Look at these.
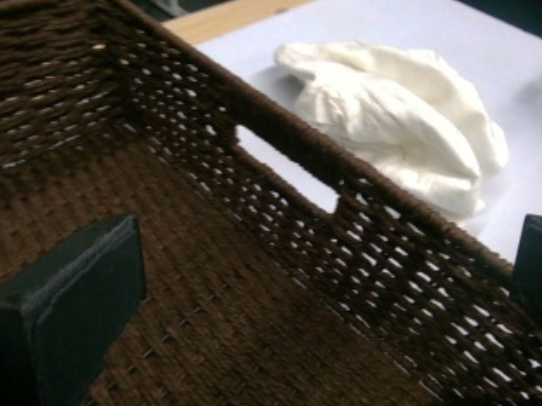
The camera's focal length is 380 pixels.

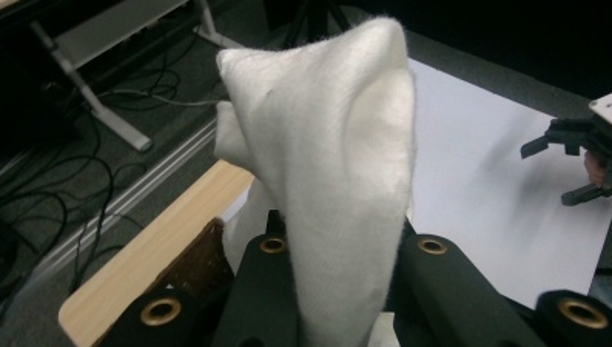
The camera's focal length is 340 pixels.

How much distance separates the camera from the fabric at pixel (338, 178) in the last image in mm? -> Roughly 60 millimeters.
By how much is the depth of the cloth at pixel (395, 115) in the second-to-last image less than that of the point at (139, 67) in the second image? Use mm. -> 1547 millimeters.
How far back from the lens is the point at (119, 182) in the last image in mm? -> Roughly 1426 millimeters.
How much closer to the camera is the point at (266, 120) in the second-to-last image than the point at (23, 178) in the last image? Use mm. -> 1266 millimeters.
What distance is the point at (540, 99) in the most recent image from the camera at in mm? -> Roughly 1469 millimeters.
